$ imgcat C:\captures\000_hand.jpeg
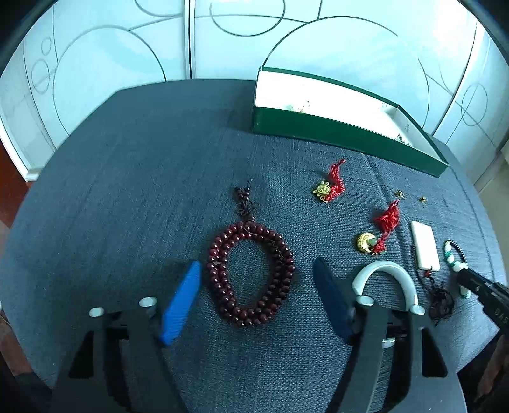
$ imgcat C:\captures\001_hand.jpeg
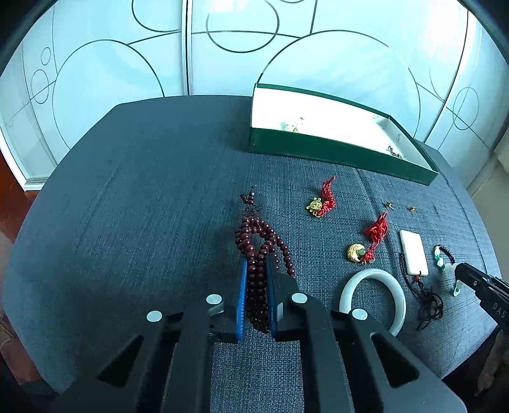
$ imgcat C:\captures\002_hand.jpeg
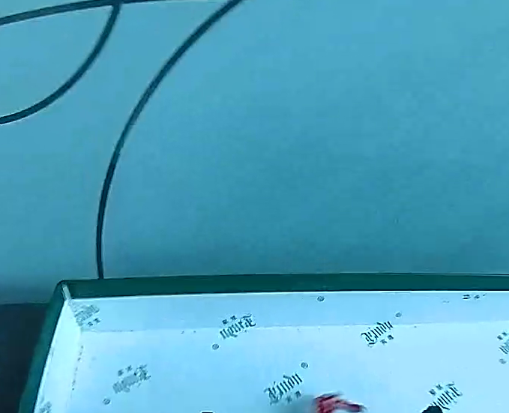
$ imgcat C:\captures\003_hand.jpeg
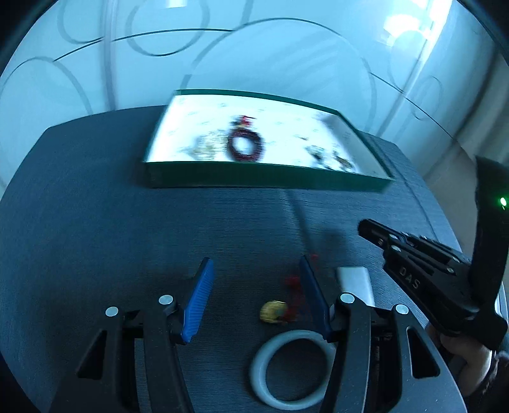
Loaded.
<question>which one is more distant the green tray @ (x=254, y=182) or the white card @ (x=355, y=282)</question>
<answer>green tray</answer>
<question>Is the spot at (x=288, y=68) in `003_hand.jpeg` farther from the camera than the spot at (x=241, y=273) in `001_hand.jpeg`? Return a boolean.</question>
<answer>true</answer>
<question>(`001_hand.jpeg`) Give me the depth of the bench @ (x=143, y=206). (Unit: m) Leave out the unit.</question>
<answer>0.168</answer>
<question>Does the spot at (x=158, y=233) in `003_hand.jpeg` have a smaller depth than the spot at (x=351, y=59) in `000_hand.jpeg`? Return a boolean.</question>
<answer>true</answer>
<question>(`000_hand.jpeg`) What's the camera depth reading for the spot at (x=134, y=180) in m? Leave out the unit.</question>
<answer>0.159</answer>
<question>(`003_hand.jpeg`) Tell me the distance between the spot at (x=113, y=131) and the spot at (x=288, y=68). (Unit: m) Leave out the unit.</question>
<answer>0.344</answer>
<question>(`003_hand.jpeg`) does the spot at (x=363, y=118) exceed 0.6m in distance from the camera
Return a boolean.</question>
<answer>false</answer>
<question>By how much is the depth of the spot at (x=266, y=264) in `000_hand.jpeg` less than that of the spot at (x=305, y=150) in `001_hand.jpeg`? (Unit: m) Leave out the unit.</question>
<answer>0.094</answer>
